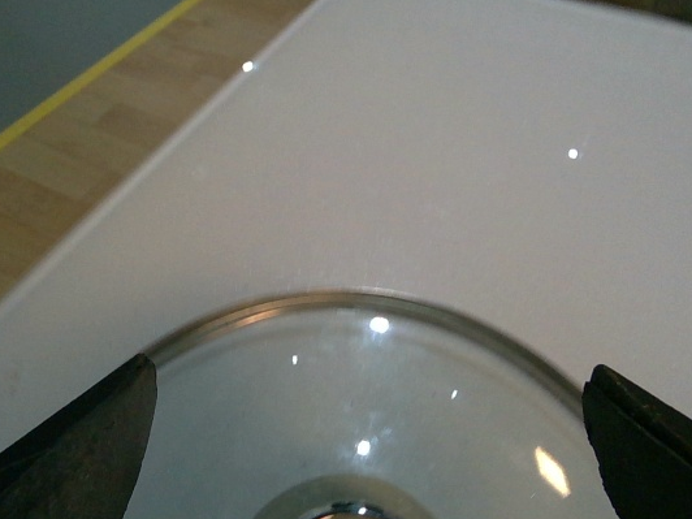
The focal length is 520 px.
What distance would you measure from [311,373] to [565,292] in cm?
12.7

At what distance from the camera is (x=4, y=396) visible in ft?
0.661

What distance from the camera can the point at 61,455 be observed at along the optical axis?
0.225 feet

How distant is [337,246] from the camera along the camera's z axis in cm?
26.1

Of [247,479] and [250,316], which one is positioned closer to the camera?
[247,479]

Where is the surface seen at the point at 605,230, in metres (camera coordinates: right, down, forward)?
(0.136, -0.015, 0.279)

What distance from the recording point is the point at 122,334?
0.221 m

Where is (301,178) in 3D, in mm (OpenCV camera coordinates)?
(-26, -45, 292)

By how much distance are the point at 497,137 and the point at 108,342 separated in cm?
24.9

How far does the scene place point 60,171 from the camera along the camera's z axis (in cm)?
131.5

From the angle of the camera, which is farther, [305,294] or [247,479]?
[305,294]

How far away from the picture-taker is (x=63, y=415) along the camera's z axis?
3.04 inches

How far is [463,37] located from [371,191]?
0.627ft

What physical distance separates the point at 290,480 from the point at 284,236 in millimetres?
121

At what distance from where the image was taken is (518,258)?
0.860ft

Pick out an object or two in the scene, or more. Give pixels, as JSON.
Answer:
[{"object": "round glass lid", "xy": [427, 379]}]

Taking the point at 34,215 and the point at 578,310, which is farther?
the point at 34,215

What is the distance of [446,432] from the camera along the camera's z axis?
20.1 centimetres
